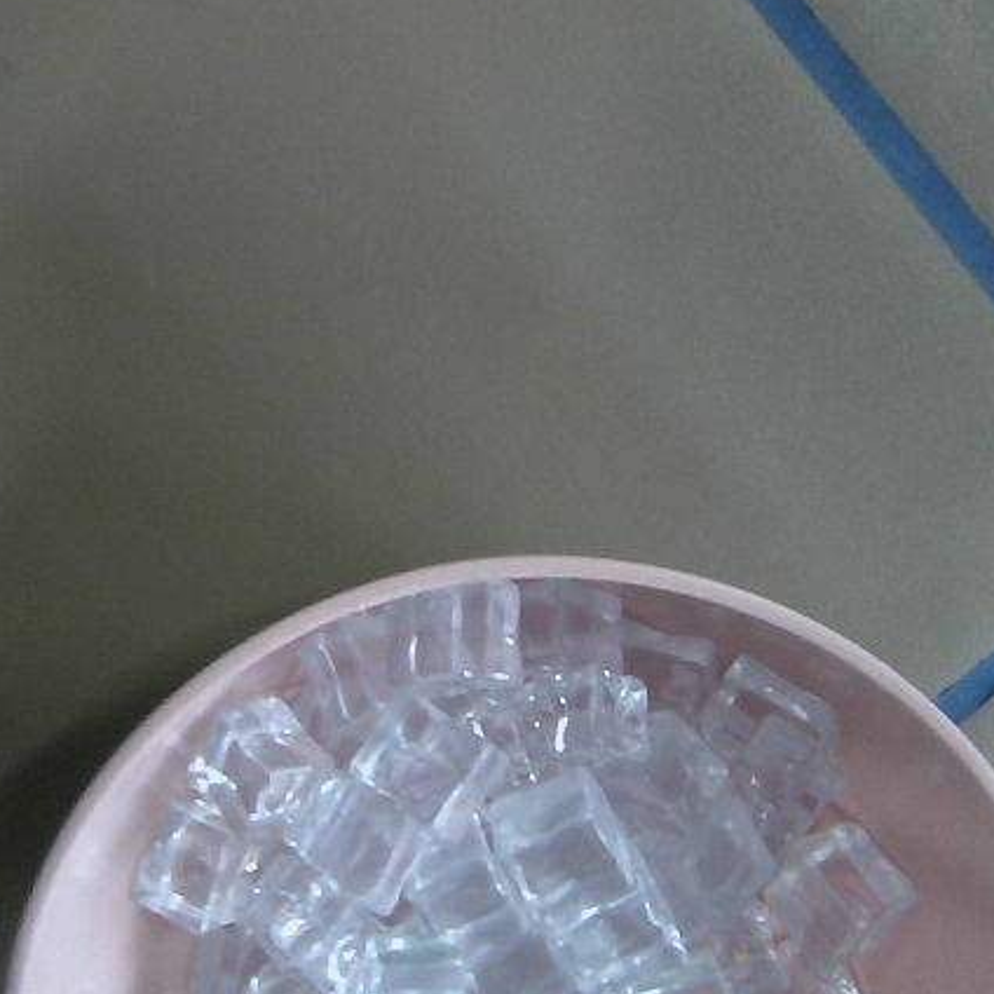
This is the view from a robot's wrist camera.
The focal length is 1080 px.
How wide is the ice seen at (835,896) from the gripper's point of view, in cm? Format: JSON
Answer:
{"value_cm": 2.9}
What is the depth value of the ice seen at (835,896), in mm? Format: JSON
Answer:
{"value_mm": 248}
